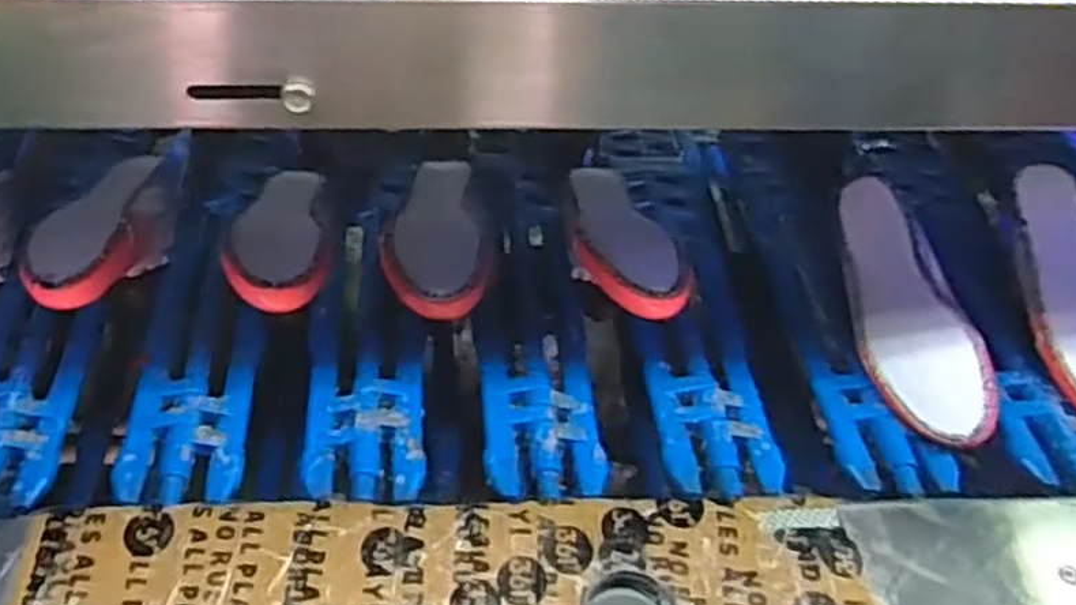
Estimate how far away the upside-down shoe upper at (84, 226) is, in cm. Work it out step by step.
Opposite edges: (17, 271), (164, 161)
Real size ≈ 15.6 cm
Size in the image = √((164 - 17)² + (271 - 161)²) = 184 px
Focal length ≈ 930 px
Distance from the camera = focal length · real size / size in the image = 930 · 15.6 / 184 = 78.8 cm
